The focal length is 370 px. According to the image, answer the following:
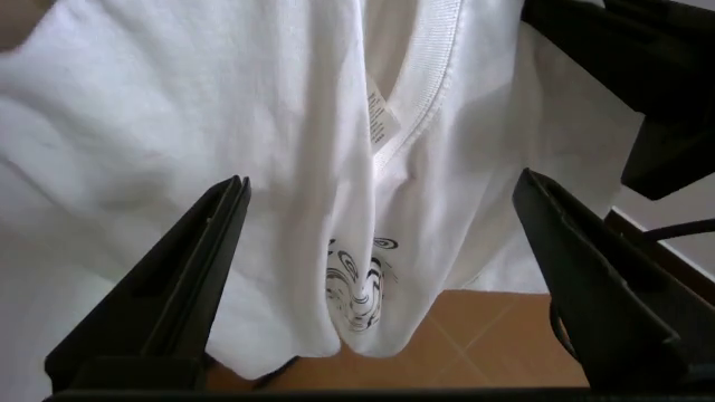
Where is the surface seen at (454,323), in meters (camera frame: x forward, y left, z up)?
(1.312, -0.359, -0.445)

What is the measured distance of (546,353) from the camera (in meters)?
1.225

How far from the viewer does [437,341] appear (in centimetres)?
127.9

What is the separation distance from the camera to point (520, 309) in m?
1.321

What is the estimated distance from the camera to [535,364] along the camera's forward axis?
1.206 m

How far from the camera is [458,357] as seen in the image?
4.073 feet

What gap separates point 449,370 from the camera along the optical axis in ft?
4.002

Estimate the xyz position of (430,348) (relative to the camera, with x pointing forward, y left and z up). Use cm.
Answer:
(126.6, -26.5, -52.0)

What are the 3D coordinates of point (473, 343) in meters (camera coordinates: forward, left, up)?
(1.265, -0.413, -0.501)

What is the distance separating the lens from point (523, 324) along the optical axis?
4.232 ft

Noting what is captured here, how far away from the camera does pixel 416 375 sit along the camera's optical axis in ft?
3.995

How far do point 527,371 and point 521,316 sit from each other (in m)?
0.186

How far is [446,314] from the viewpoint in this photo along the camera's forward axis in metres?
1.333
